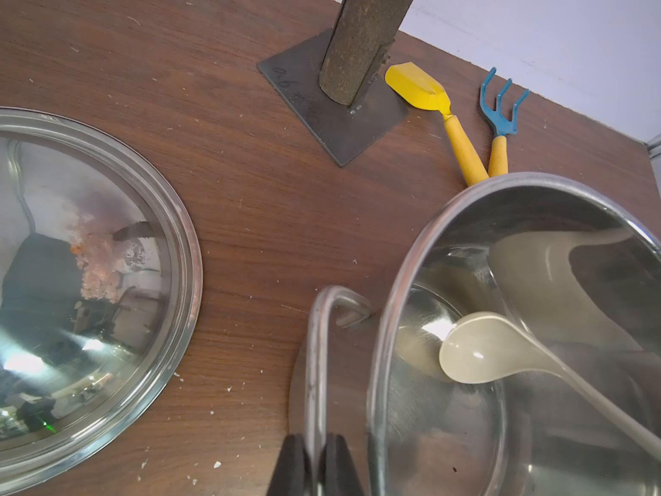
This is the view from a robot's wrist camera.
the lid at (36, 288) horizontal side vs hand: Left
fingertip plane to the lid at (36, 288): 4.9 inches
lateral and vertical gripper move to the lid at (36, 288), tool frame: 8.2 inches left, 0.8 inches down
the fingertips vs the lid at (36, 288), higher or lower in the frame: Lower
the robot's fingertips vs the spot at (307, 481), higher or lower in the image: Higher
